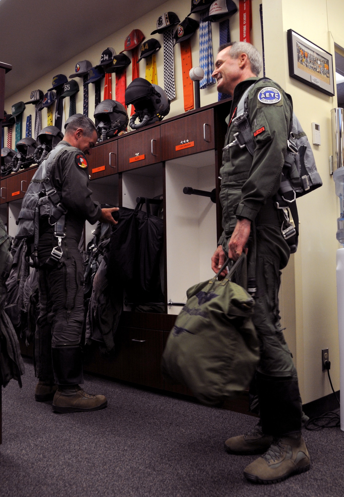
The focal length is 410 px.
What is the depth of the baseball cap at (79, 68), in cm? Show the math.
Edge pixels: (86, 59), (71, 78)
Real size ≈ 25.6 cm
Size in pixels = √((86 − 71)² + (78 − 59)²) = 24 px
Depth = focal length × real size / size in pixels = 410 × 25.6 / 24 = 437.3 cm
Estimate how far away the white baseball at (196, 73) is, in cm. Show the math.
Edge pixels: (189, 73), (204, 73)
Real size ≈ 10.2 cm
Size in pixels = 204 − 189 = 15 px
Depth = focal length × real size / size in pixels = 410 × 10.2 / 15 = 278.8 cm
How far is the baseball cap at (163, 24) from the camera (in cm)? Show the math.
Edge pixels: (150, 33), (177, 15)
Real size ≈ 28.5 cm
Size in pixels = √((177 − 150)² + (33 − 15)²) = 32 px
Depth = focal length × real size / size in pixels = 410 × 28.5 / 32 = 365.2 cm
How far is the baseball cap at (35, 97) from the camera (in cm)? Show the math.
Edge pixels: (24, 104), (42, 92)
Real size ≈ 27.9 cm
Size in pixels = √((42 − 24)² + (104 − 92)²) = 22 px
Depth = focal length × real size / size in pixels = 410 × 27.9 / 22 = 520.0 cm
